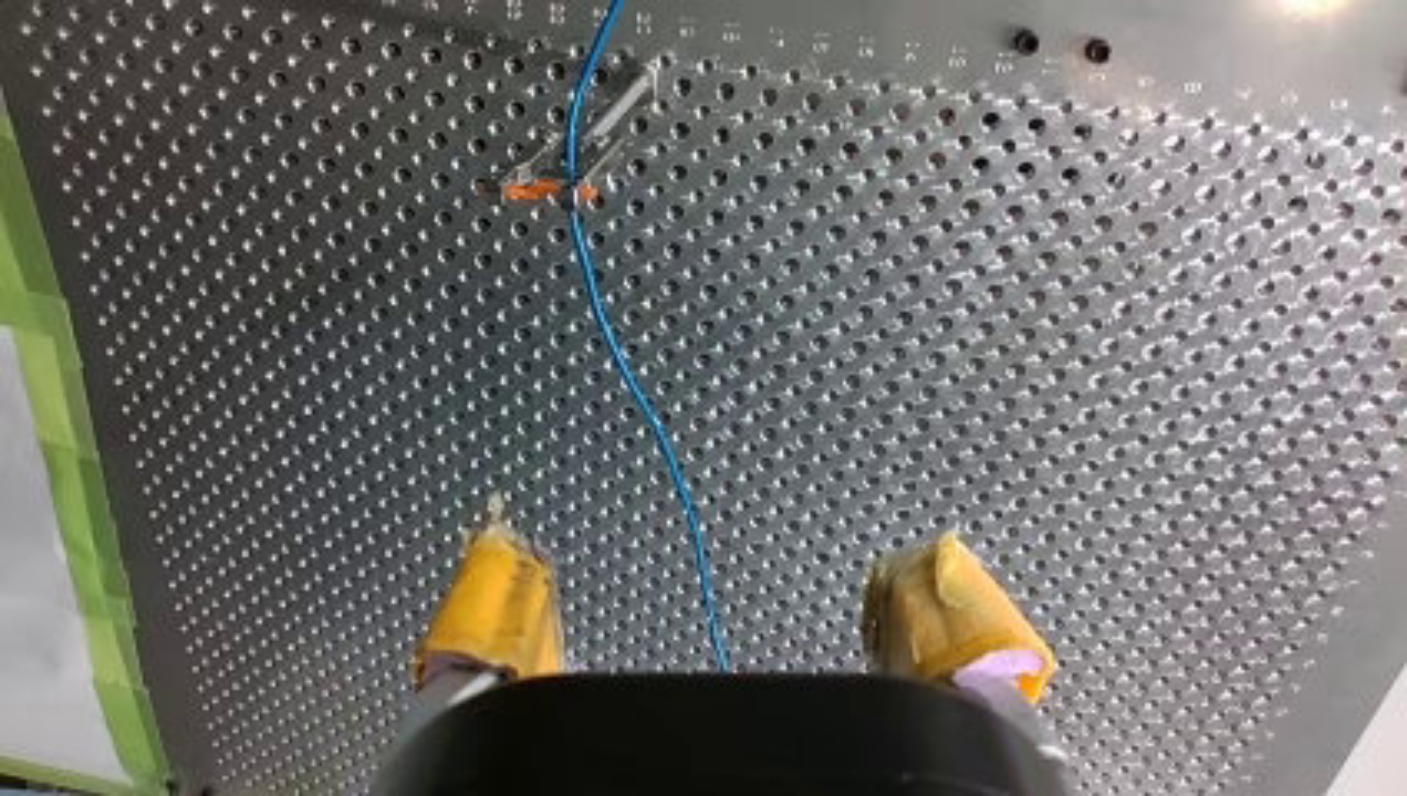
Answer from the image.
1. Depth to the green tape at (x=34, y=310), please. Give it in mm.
about 586 mm
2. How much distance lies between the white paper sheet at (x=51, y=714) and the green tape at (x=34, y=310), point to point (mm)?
about 384 mm
